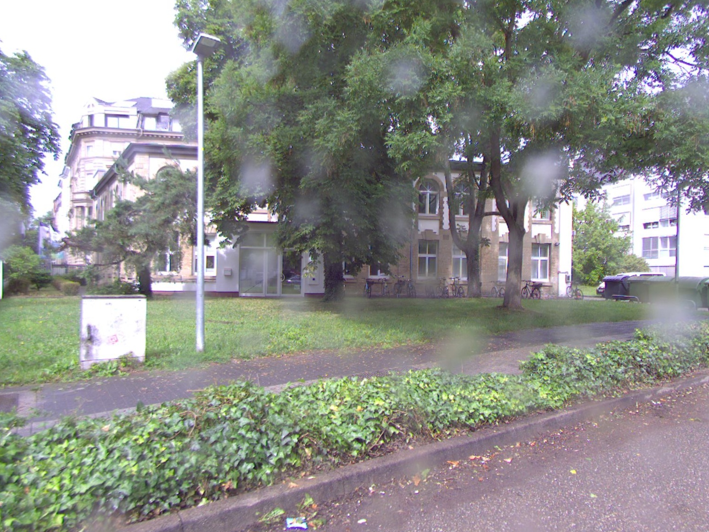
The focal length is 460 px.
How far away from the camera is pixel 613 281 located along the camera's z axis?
78.2 ft

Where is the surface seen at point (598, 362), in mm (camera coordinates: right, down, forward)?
(2860, 1087, 5337)

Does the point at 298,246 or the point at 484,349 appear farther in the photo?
the point at 298,246

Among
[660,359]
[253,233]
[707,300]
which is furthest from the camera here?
[253,233]

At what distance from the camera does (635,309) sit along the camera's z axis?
16.5m

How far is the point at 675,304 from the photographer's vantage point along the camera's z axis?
768 inches

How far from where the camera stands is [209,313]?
1342 cm

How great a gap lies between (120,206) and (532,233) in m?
22.3

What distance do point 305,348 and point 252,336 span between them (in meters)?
1.45

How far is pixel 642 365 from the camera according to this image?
5752mm

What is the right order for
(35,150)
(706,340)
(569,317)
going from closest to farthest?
(706,340), (569,317), (35,150)

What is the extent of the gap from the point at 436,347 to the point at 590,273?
38377 mm

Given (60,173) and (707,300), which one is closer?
(707,300)

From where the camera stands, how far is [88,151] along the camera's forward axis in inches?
2005

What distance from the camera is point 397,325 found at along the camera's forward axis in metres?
10.6

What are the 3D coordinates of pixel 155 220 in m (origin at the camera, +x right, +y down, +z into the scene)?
(-7.83, -1.71, 18.15)

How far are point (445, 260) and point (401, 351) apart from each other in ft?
65.4

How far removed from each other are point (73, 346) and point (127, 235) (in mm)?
12157

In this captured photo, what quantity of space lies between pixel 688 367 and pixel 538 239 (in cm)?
2246

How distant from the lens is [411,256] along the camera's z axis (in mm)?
26967

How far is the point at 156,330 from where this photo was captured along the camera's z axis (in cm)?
947

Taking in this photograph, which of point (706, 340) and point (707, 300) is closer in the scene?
point (706, 340)

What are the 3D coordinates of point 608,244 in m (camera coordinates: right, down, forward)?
(23.74, -1.90, 42.69)
